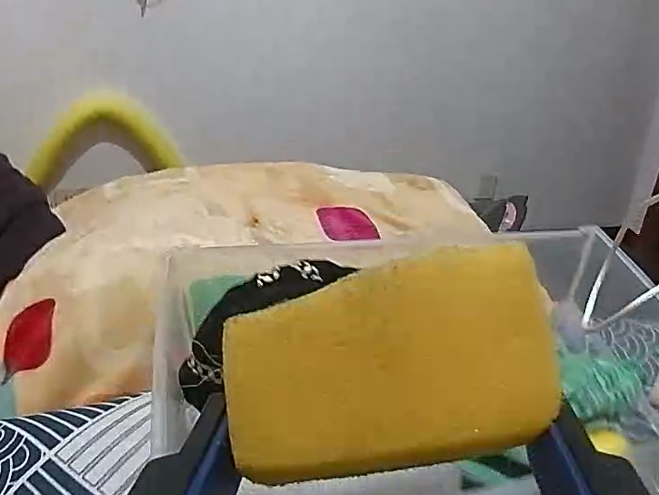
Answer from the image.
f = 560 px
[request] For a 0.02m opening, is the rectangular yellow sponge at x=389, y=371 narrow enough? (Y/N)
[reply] N
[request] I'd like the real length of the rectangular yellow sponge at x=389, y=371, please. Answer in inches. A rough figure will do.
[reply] about 3in
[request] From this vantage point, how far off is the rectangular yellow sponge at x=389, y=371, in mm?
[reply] about 105mm
